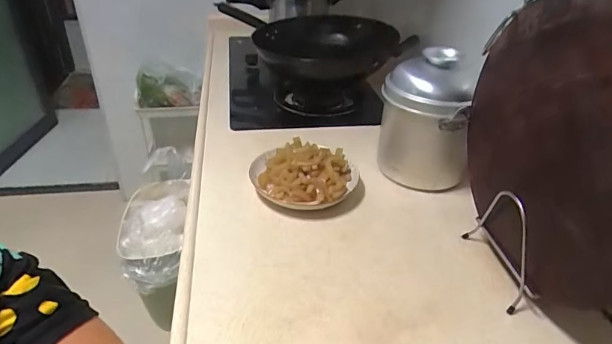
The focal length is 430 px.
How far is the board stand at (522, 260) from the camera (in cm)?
62.5
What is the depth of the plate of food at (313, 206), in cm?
81.6
